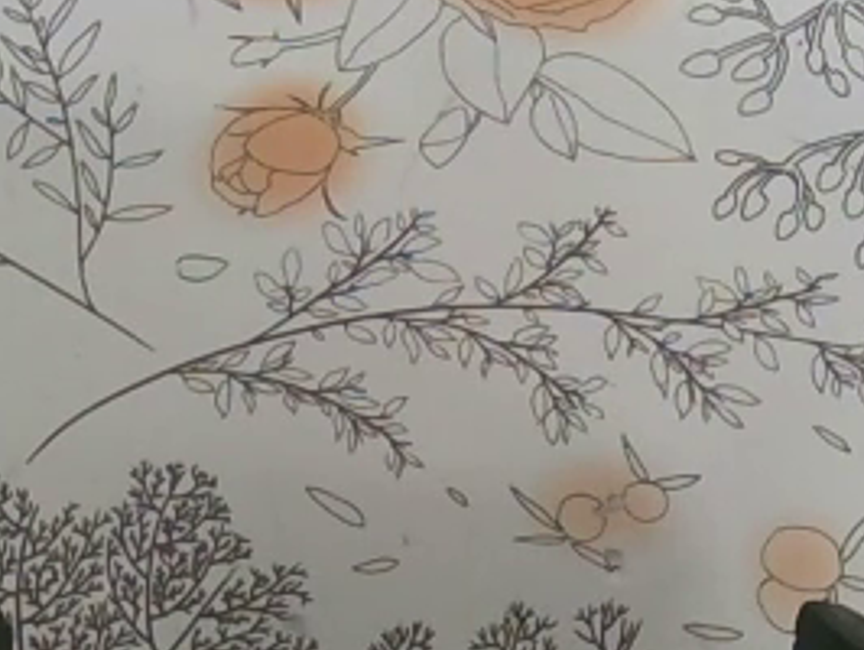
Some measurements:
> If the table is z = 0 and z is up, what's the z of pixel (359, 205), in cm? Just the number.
0.0
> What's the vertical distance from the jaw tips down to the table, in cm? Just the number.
2.1
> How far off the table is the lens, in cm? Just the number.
17.0
